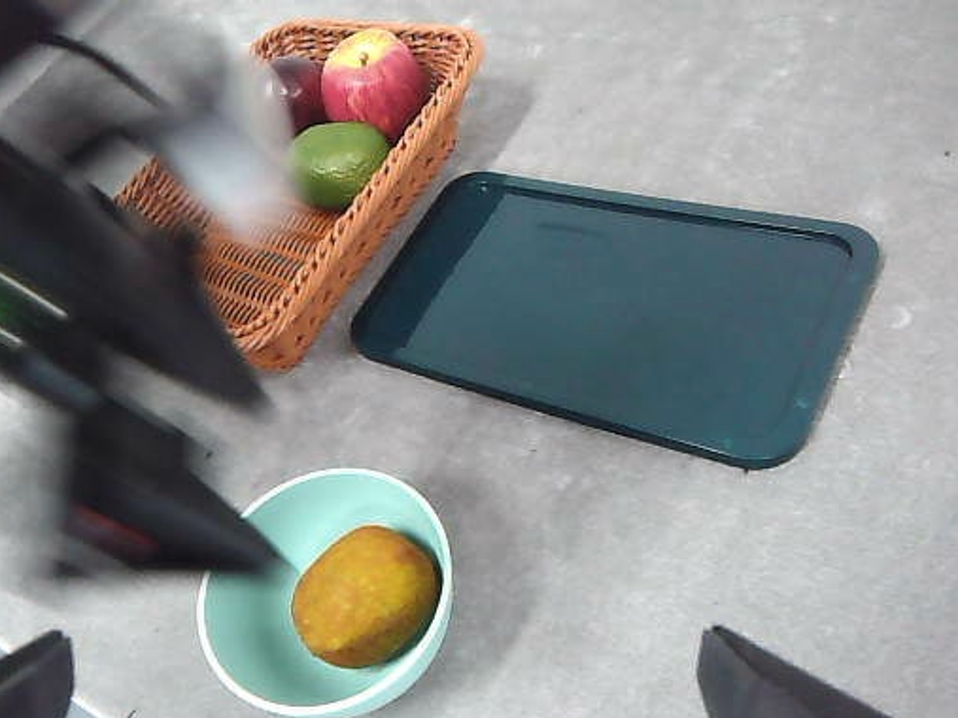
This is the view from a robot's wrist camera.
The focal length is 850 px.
Prompt: Check which of the plate @ column 620, row 314 and the desk @ column 673, row 624 is farther from the camera.
Response: The plate is more distant.

Prompt: In this picture, how far from the camera is the basket @ column 303, row 210?
Response: 608 millimetres or so.

Prompt: What is the real-world size of the plate @ column 620, row 314 at its longest?
Response: Around 270 millimetres, longest side.

